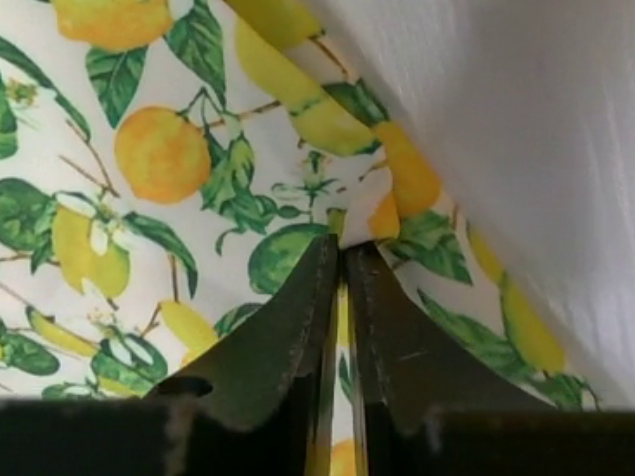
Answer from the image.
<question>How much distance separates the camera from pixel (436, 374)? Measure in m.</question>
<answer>~0.077 m</answer>
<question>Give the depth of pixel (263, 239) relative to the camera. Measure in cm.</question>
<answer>~15.1 cm</answer>
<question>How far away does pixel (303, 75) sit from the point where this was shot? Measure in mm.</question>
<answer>~136 mm</answer>
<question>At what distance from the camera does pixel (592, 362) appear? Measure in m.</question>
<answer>~0.152 m</answer>
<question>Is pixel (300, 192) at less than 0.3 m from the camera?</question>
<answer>yes</answer>
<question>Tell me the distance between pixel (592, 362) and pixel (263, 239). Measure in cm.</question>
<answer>~7.8 cm</answer>
